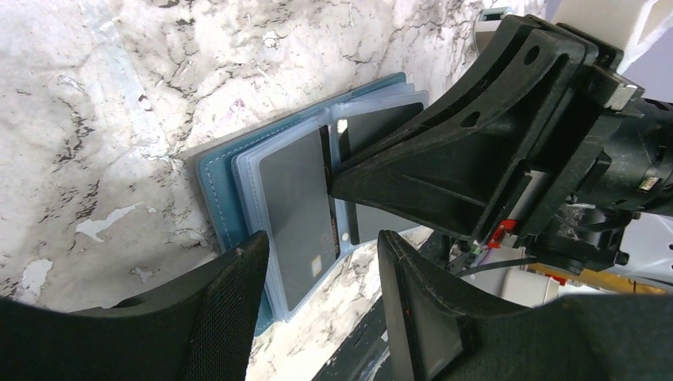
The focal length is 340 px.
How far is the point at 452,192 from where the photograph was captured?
173 mm

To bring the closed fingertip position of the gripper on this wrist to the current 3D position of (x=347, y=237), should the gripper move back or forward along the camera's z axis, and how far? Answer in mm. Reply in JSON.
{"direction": "forward", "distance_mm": 67}

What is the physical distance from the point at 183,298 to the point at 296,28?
131mm

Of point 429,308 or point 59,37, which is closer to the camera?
point 429,308

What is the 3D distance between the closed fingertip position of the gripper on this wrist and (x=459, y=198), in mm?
74

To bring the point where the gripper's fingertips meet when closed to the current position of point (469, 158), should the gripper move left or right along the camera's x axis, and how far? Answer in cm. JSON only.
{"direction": "right", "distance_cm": 7.0}

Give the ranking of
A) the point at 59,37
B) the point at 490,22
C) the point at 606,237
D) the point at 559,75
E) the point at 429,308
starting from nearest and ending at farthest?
the point at 429,308
the point at 59,37
the point at 559,75
the point at 490,22
the point at 606,237

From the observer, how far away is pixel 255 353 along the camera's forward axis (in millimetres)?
189

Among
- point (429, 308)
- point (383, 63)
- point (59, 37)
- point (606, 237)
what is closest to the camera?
point (429, 308)

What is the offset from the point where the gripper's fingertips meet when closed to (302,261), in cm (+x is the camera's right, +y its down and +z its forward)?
(-1.2, 1.7, 3.3)

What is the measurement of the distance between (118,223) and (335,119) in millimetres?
109

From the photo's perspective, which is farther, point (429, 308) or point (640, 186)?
point (640, 186)

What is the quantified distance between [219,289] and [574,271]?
38.3 cm

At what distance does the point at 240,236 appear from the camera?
152 mm

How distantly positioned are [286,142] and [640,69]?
60.2cm

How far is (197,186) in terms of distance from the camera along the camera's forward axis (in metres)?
0.139

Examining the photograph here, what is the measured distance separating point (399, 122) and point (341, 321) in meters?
0.148

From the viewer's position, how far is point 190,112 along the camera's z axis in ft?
0.425

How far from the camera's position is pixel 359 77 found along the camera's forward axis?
0.666ft

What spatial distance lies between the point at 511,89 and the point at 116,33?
0.468 ft

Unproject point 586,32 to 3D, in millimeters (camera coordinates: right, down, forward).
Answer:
(104, -69, 143)

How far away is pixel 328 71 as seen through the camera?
0.595ft

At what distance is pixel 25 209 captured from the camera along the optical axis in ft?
0.324

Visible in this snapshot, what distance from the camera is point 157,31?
114 millimetres

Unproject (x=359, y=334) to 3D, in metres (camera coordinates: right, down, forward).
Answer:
(0.016, 0.115, 0.282)

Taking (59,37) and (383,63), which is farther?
(383,63)

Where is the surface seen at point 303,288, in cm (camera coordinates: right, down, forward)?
(-2.0, 5.1, 18.8)
